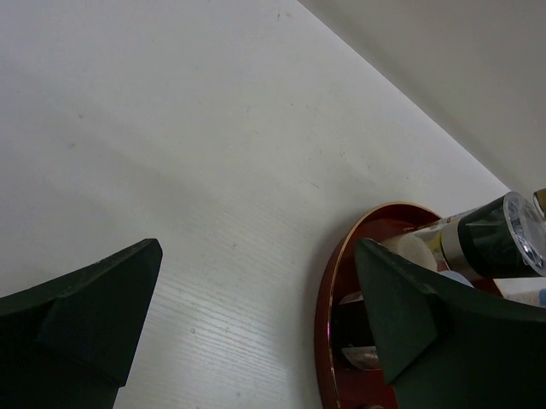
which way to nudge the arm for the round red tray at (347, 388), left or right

Right.

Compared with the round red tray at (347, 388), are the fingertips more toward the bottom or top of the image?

Top.

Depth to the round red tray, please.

0.259 m.

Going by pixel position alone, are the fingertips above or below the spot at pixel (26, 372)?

Above.

